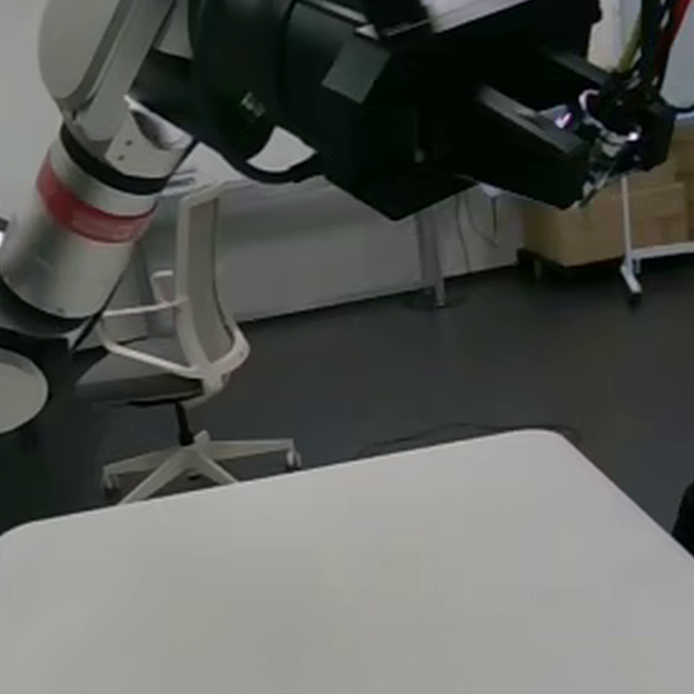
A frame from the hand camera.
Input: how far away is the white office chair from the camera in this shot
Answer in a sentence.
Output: The white office chair appears at a camera distance of 296.1 centimeters.
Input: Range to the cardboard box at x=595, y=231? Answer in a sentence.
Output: Measured from the camera, the cardboard box at x=595, y=231 is 480.8 centimeters away.
